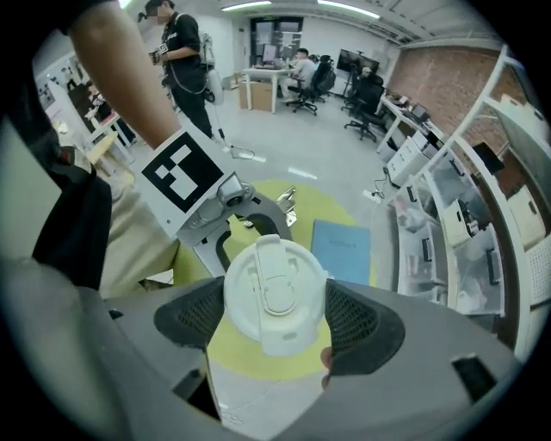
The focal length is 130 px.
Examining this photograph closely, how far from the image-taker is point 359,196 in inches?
50.96

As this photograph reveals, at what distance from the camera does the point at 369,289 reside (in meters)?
0.059

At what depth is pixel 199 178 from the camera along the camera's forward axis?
0.357 ft

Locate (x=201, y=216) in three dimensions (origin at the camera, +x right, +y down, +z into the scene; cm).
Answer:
(-7.8, -0.2, 12.9)

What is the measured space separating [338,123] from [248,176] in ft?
7.488

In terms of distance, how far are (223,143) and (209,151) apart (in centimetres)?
190.2

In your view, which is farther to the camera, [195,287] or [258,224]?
[258,224]

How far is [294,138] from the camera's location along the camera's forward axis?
1724 mm

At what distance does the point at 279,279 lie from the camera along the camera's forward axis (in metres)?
0.093

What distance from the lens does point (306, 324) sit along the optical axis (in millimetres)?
80

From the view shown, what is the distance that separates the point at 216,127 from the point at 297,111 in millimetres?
1652

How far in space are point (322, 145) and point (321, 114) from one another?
1370 millimetres

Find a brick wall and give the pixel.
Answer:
[448, 61]

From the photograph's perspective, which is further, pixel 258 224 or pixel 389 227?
pixel 389 227

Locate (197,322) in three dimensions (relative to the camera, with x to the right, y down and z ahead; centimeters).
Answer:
(-4.4, 5.9, 5.6)

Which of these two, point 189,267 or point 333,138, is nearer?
point 189,267

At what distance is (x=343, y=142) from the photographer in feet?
5.852

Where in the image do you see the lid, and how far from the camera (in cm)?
(273,288), 9.1 cm

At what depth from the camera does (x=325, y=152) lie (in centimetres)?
161.7
